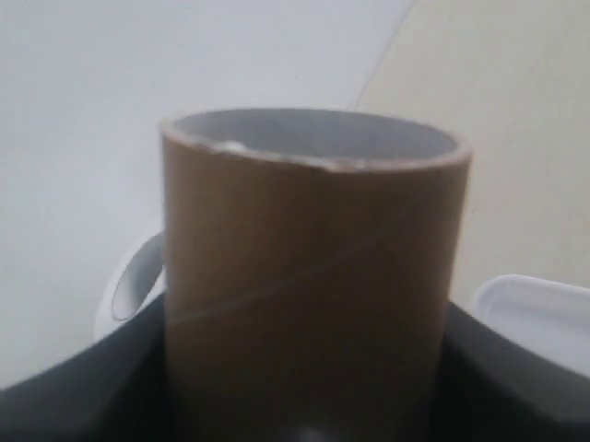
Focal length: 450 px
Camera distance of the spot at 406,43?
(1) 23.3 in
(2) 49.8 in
1
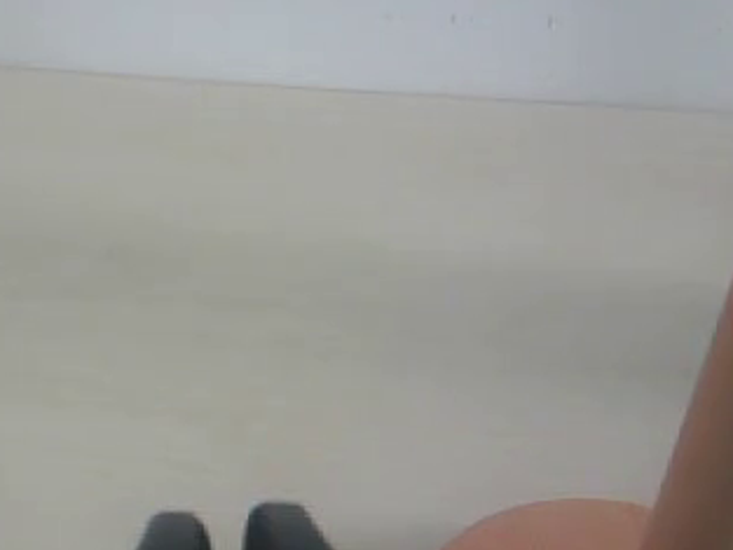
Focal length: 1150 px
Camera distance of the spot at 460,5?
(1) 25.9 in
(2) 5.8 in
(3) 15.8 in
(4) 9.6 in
1
